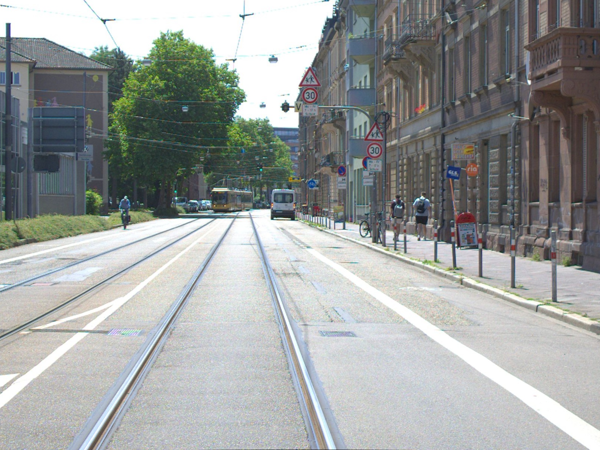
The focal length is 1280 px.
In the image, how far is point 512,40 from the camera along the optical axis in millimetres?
36381

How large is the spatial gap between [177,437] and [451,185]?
4111cm

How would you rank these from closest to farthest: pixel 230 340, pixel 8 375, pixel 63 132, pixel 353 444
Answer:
pixel 353 444
pixel 8 375
pixel 230 340
pixel 63 132

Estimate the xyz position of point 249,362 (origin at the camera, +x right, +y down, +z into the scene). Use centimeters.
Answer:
(-47, 128, 1207)

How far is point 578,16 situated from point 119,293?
13792 mm

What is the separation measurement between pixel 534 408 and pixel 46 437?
3687 millimetres

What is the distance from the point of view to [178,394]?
10.1 meters

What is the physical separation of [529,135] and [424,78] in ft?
71.4

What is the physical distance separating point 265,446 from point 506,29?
1210 inches

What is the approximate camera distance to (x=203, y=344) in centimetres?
1351

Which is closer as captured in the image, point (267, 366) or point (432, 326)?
point (267, 366)

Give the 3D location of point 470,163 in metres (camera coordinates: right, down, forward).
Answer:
(5.74, -2.06, 43.22)

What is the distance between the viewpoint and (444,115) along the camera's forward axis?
49832mm

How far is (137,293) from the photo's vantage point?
2047 centimetres

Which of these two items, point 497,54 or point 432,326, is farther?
point 497,54

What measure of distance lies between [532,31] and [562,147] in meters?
4.39

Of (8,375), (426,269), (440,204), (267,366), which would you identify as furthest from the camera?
(440,204)

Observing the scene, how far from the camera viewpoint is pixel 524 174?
3383cm

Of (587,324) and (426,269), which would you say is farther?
(426,269)

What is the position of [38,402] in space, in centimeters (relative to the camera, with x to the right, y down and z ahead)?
(-196, 133, 964)

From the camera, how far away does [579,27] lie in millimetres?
28740

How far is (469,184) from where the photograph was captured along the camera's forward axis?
4354cm

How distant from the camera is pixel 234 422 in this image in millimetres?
8875
